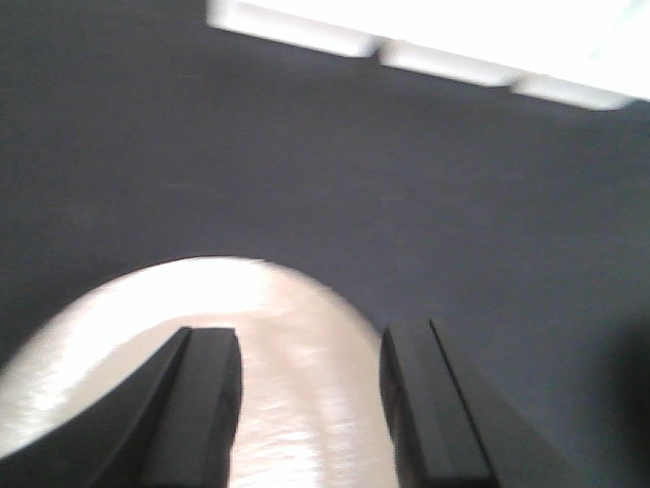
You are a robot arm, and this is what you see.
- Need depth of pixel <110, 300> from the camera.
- About 267 mm.
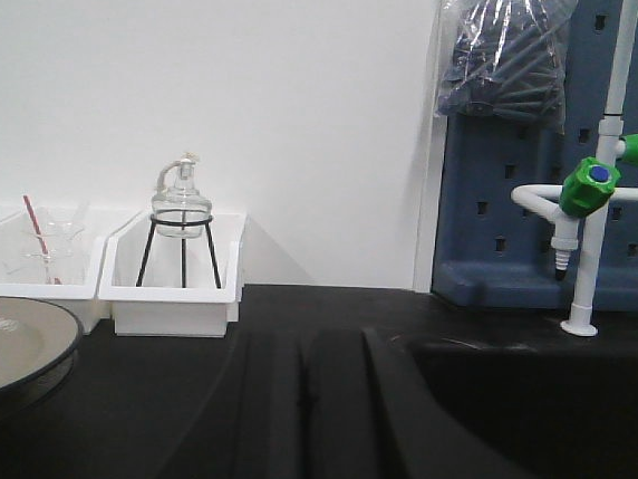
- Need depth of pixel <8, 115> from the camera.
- About 788 mm.
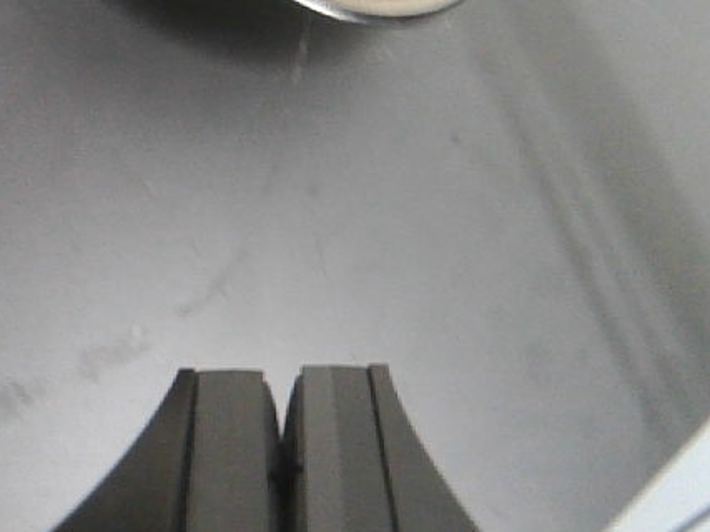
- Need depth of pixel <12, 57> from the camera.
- About 289 mm.
